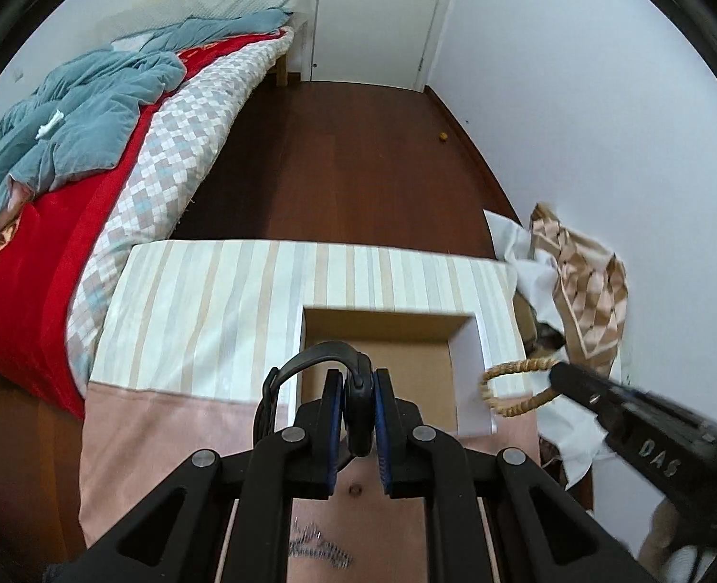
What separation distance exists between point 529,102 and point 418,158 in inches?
24.80

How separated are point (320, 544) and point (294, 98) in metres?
2.06

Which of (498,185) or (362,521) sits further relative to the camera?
(498,185)

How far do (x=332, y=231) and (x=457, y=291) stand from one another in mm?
683

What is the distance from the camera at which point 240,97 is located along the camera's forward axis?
2.319ft

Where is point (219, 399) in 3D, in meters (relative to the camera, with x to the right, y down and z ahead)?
(-0.148, 0.114, 0.271)

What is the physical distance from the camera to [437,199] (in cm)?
118.5

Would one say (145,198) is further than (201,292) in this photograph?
Yes

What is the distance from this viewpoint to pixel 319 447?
3.01 inches

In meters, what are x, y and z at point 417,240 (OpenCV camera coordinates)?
(0.213, -0.185, 1.036)

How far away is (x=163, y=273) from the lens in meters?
0.33

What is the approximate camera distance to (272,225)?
0.97 meters

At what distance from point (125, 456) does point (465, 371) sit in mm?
398

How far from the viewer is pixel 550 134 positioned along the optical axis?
811 millimetres

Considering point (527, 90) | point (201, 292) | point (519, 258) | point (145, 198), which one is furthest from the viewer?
point (527, 90)

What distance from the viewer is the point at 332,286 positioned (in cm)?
36.3

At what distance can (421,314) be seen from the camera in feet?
0.93
